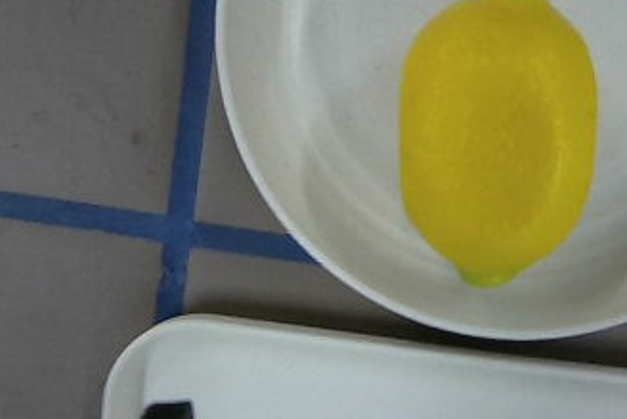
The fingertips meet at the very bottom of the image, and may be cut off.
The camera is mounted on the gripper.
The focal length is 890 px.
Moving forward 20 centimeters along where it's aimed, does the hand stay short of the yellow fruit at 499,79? no
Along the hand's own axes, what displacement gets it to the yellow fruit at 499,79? right: 1.8 centimeters, up: 5.3 centimeters, forward: 9.6 centimeters
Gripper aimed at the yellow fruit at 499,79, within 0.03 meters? no
